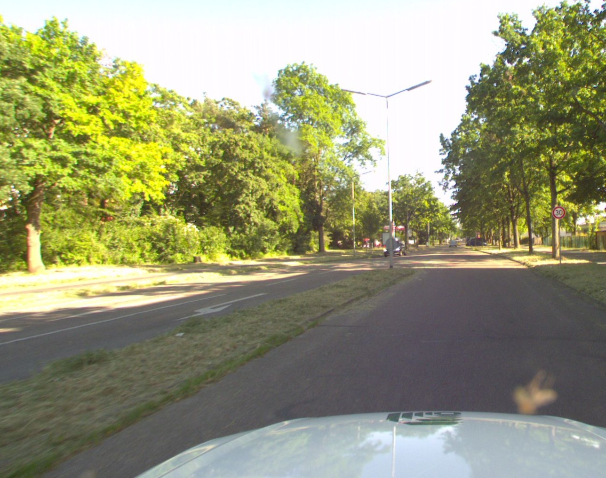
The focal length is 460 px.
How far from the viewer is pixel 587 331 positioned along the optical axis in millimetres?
6597

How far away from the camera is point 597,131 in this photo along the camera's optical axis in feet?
49.8

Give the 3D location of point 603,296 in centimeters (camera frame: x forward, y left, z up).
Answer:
(936, -699, -134)

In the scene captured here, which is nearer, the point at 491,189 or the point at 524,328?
the point at 524,328

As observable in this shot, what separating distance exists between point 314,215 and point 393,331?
4911cm

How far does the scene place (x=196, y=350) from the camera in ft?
21.8

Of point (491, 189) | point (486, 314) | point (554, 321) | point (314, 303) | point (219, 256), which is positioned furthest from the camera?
point (491, 189)

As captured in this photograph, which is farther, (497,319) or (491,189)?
(491,189)

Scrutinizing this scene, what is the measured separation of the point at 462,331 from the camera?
23.5ft

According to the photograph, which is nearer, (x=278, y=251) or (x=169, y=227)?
(x=169, y=227)

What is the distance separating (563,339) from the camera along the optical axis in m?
6.23

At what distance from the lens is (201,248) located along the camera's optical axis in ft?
135

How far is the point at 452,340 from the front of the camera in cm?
653

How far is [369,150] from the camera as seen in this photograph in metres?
63.9

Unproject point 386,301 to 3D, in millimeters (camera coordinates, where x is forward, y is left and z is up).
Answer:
(11190, -2104, -1544)

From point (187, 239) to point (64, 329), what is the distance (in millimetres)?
28440

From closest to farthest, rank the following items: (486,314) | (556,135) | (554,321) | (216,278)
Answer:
(554,321), (486,314), (556,135), (216,278)

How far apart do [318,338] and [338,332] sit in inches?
20.3

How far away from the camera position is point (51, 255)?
110 ft

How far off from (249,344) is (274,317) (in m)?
1.87

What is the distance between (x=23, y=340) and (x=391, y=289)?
28.4ft

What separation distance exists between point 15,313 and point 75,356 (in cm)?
836

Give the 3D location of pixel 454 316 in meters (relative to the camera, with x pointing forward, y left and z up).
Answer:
(8.55, -2.97, -1.52)
